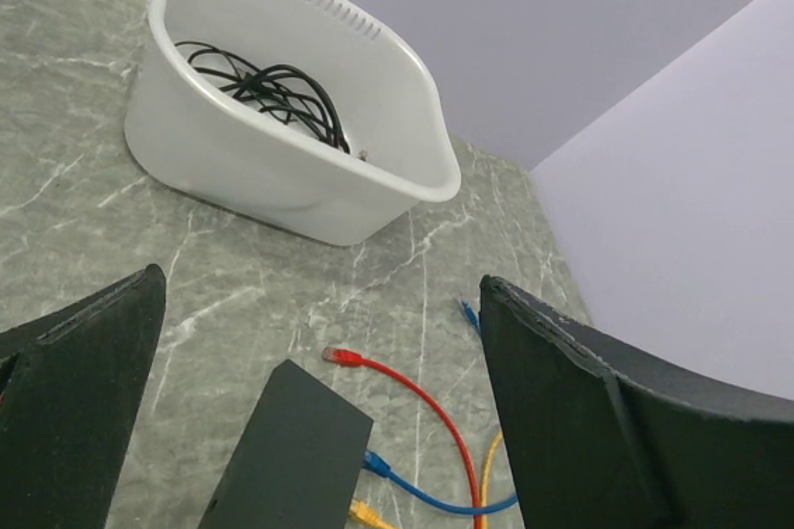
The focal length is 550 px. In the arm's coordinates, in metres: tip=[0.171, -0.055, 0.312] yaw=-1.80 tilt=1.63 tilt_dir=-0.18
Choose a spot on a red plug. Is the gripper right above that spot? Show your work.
Red plug: at (342, 357)
Where the gripper would land: (35, 527)
Error right in the image ≈ 0.214 m
Error up in the image ≈ 0.183 m
Image right, in the arm's axes = (cos(yaw), sin(yaw)) = (cos(-1.80), sin(-1.80)) = (-0.227, -0.974)
Image up, in the arm's axes = (-sin(yaw), cos(yaw)) = (0.974, -0.227)
Move = error right · image right + error up · image up = 0.214 · (-0.227, -0.974) + 0.183 · (0.974, -0.227) = (0.130, -0.250) m
Target = tip + move = (0.171, -0.055) + (0.130, -0.250) = (0.301, -0.305) m
Distance to move = √(0.130² + (-0.250)²) = 0.282 m
Lined up (within 0.02 m)? 0.282 ≥ 0.02, so no
